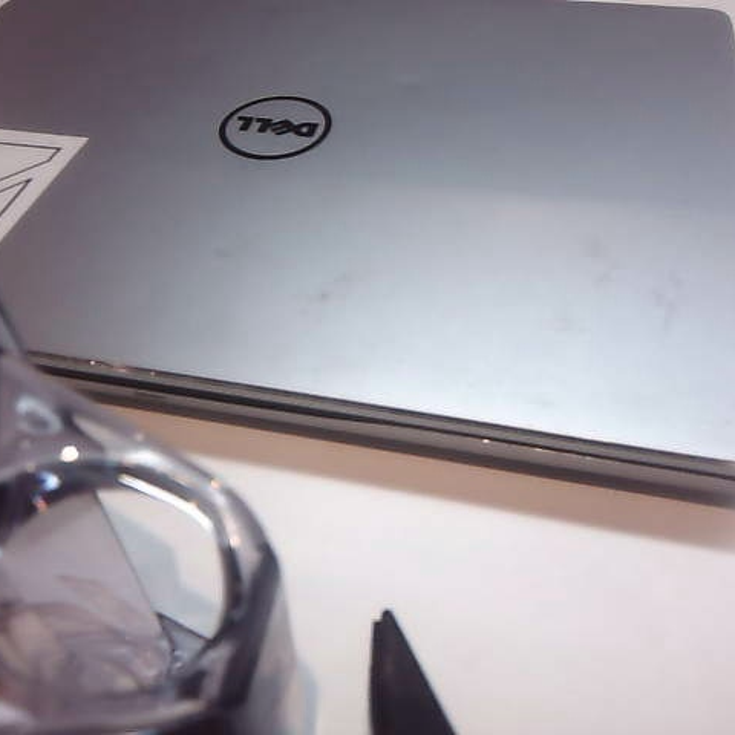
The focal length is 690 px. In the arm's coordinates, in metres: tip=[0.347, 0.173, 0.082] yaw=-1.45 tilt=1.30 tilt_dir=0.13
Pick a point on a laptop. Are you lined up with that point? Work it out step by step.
Laptop: at (450, 228)
Spot straight below the gripper: (336, 727)
Offset right in the image ≈ 0.025 m
Offset up in the image ≈ 0.135 m
Image right, in the arm's axes = (cos(yaw), sin(yaw)) = (cos(-1.45), sin(-1.45)) = (0.121, -0.993)
Image up, in the arm's axes = (-sin(yaw), cos(yaw)) = (0.993, 0.121)
Move = offset right × image right + offset up × image up = 0.025 × (0.121, -0.993) + 0.135 × (0.993, 0.121) = (0.137, -0.008) m
Target = tip + move = (0.347, 0.173) + (0.137, -0.008) = (0.484, 0.165) m
Length of the move = √(0.137² + (-0.008)²) = 0.137 m
Lined up (within 0.02 m)? 0.137 ≥ 0.02, so no
